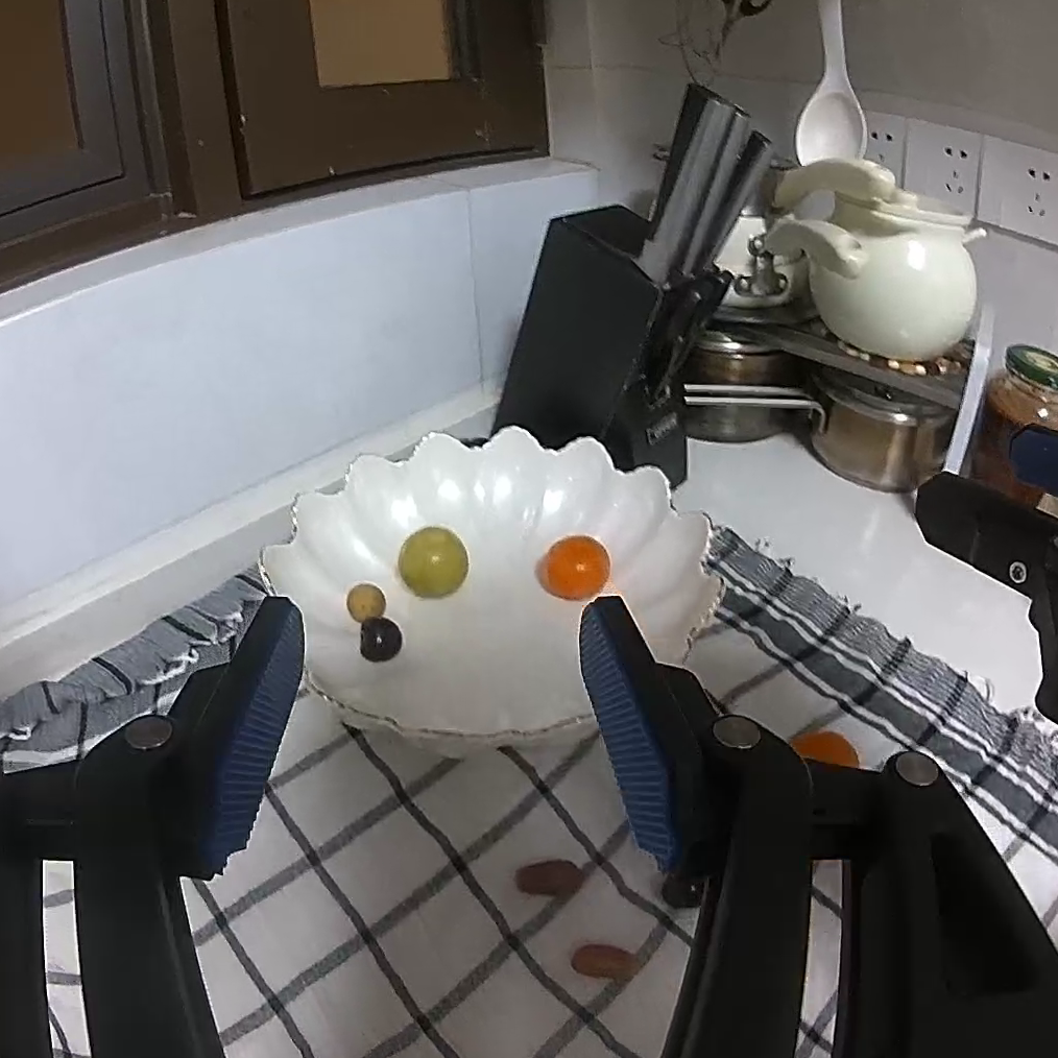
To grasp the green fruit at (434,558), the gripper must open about 5 centimetres.
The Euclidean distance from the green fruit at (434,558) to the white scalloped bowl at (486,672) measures 8 centimetres.
